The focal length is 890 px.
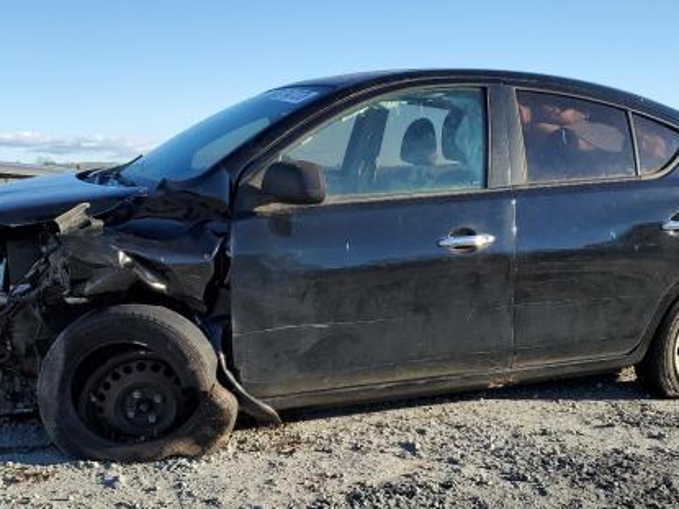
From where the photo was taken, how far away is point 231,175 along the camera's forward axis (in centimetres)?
430

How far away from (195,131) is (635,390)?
120 inches

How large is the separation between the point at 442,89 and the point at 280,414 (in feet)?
6.43

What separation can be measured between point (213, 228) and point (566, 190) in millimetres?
1903

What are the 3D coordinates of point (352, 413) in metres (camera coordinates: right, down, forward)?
(0.07, 0.87, 4.89)

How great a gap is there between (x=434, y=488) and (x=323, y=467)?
56 centimetres

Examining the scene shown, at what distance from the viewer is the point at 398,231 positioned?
14.4 feet

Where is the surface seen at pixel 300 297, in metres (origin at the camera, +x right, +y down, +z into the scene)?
(-0.19, 0.20, 4.23)

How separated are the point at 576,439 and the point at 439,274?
1.07 m

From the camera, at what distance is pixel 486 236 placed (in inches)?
178

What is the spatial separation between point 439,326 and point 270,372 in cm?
88

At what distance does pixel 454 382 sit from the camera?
4602mm

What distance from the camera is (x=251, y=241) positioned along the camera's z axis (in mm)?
4189

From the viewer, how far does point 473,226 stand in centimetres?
451

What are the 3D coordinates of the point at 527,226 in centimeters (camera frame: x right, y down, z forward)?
(98, -14, 462)

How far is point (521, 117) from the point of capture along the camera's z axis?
189 inches

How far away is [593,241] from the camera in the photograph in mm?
4745

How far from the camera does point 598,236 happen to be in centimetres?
476
